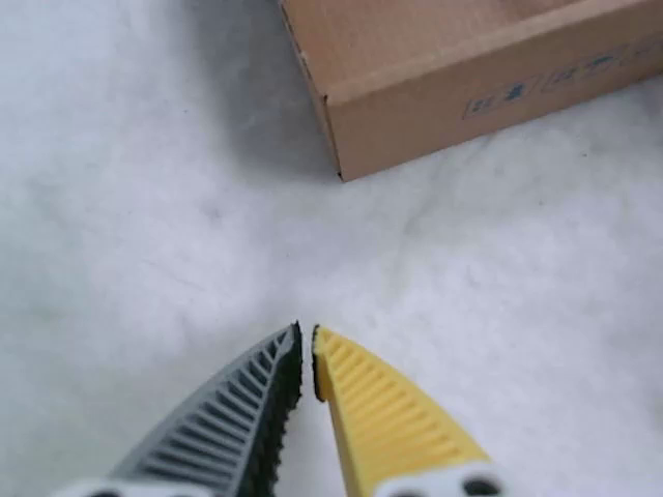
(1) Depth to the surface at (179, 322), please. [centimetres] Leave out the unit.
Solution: 14.6
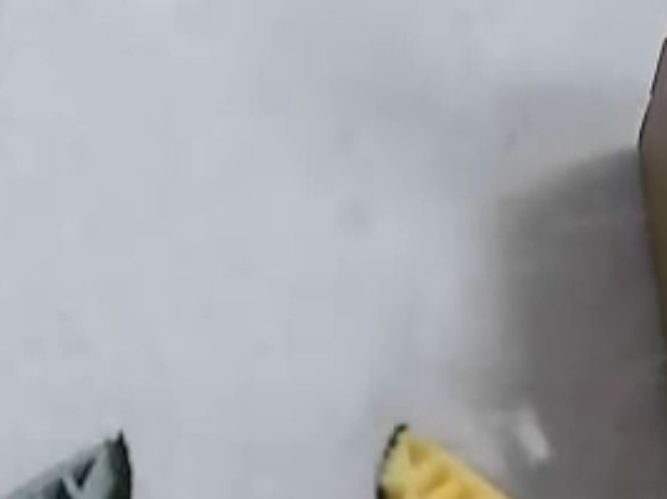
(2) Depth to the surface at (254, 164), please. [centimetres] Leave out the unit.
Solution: 27.6
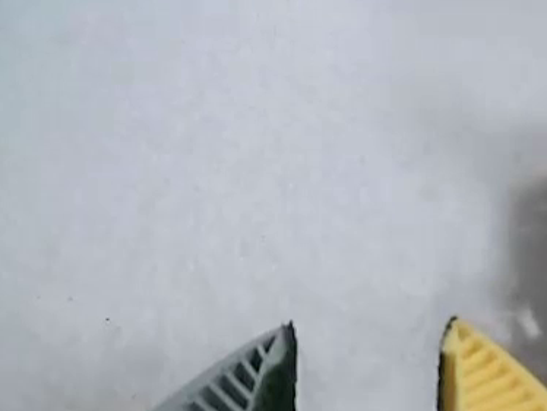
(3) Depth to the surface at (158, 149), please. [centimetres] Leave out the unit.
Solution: 30.0
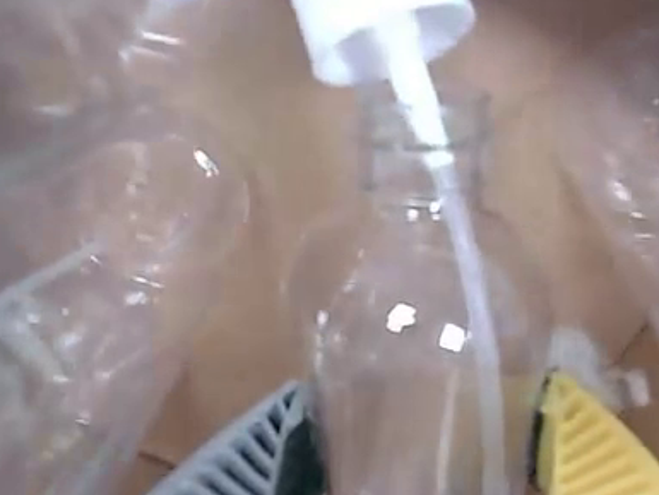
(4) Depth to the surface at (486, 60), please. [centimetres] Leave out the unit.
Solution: 14.8
